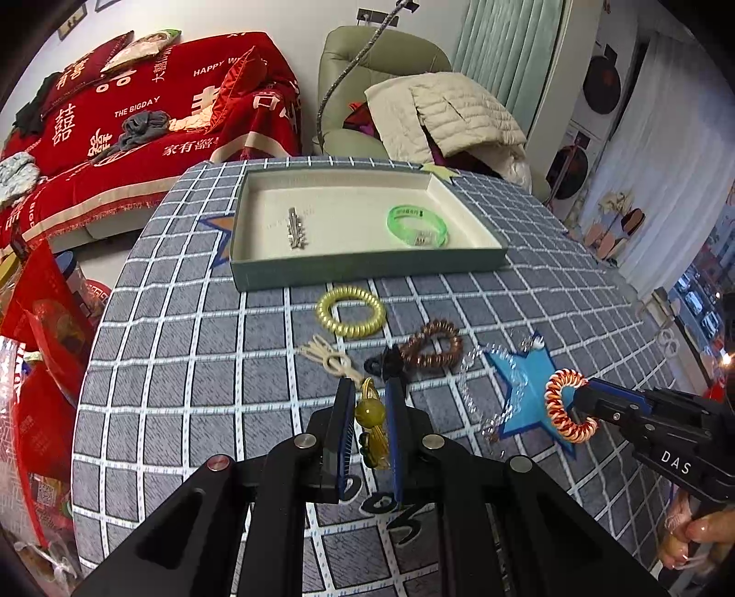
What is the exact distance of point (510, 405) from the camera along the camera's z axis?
202 mm

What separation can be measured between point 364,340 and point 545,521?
186mm

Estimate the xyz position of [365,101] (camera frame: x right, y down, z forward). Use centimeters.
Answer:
(-2.1, -92.3, 97.9)

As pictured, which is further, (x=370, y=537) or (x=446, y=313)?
(x=446, y=313)

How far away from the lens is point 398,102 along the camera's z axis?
2.268 ft

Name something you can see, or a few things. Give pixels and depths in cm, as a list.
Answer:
- grid-cloth table (184, 413): 15.6 cm

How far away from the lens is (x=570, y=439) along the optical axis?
13.3cm

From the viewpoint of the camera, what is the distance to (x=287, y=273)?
0.761 feet

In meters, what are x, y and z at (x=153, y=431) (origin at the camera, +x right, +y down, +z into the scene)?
(-0.150, 0.081, 0.141)

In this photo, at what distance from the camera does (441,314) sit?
255 millimetres

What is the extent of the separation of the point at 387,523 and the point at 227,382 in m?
0.142

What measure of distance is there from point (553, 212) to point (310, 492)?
2.083m

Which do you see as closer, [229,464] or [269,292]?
[229,464]

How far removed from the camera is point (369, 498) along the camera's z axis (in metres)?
0.146

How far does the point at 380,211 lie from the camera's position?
356 millimetres

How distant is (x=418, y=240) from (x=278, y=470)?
287mm

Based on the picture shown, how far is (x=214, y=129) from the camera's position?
2.644 ft

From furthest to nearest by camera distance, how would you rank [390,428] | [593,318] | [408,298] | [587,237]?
[587,237]
[593,318]
[408,298]
[390,428]
